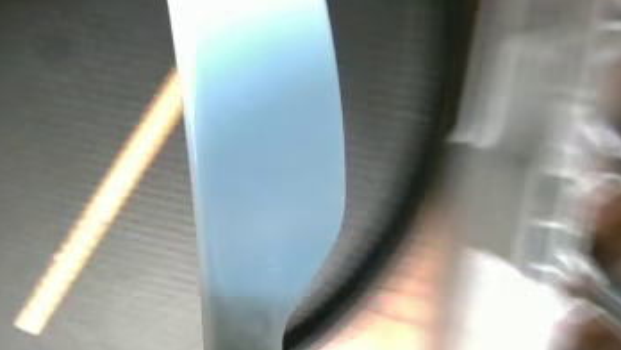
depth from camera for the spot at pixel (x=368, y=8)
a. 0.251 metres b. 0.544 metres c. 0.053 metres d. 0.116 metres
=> a.
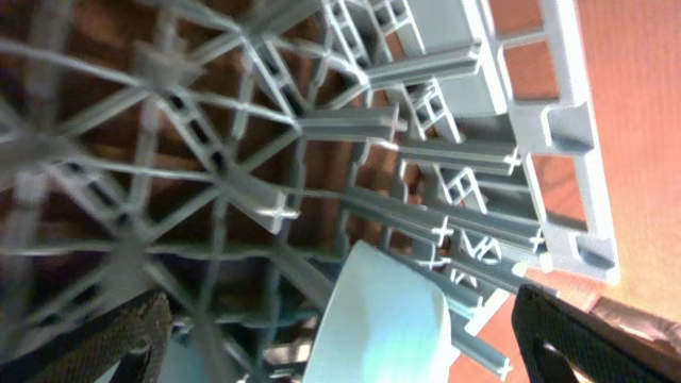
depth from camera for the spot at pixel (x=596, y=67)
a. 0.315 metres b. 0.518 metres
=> a.
